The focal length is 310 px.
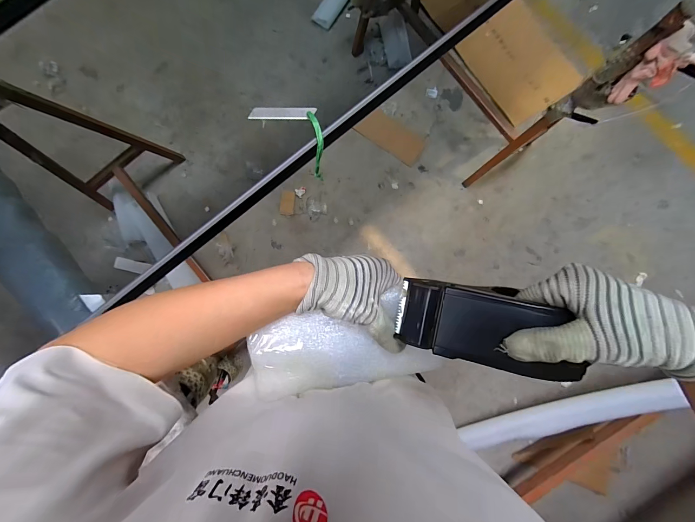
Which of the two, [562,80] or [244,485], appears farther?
[562,80]

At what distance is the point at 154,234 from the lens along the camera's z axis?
130.1 cm

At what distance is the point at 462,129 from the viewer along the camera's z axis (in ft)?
4.567

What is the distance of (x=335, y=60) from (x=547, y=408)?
5.784ft

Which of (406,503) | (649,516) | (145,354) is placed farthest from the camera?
(649,516)

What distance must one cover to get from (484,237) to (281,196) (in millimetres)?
920

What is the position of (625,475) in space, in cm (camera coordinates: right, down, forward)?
(113.1, 87.1, 124.9)

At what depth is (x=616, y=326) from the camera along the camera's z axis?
0.686 ft

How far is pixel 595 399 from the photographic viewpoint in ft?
3.629

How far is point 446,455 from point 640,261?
1.631 meters

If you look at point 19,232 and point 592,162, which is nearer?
point 19,232

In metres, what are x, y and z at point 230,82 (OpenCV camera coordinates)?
(-0.539, -0.826, 1.418)

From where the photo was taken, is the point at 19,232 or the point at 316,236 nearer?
the point at 19,232

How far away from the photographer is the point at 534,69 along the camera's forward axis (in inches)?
55.78

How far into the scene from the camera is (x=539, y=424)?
1218 millimetres

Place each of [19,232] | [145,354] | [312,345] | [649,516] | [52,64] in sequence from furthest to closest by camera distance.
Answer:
[52,64] > [649,516] > [19,232] > [312,345] > [145,354]

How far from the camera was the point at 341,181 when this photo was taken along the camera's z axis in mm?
1360

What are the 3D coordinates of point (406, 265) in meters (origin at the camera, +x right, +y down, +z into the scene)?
(0.258, 0.020, 1.336)

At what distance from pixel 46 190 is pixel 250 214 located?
84.6 cm

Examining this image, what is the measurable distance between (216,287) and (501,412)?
1.406 m

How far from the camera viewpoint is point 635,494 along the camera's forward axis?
1230 millimetres

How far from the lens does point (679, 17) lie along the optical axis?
0.606m

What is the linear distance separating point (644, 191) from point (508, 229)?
1.793ft
